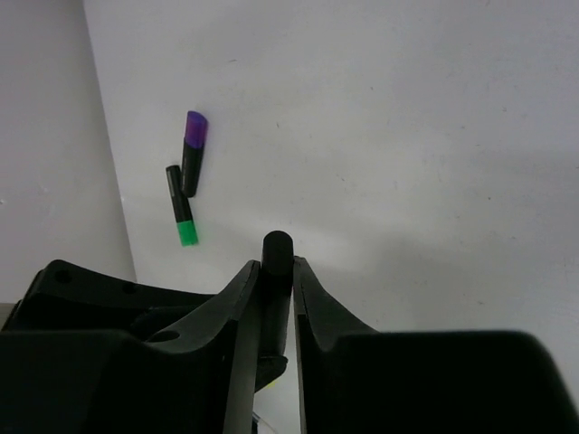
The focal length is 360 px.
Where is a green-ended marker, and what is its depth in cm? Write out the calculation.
Location: (184, 217)
Edges: (172, 165), (190, 245)
Size in the image = √((190 − 172)² + (245 − 165)²) = 82 px
Real size ≈ 10.2 cm
Distance from the camera = focal length × real size / size in the image = 360 × 10.2 / 82 = 44.8 cm
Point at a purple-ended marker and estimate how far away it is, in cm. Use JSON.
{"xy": [195, 127], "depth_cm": 37.6}
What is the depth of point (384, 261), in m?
0.256
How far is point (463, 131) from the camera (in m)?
0.195
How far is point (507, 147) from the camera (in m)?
0.182
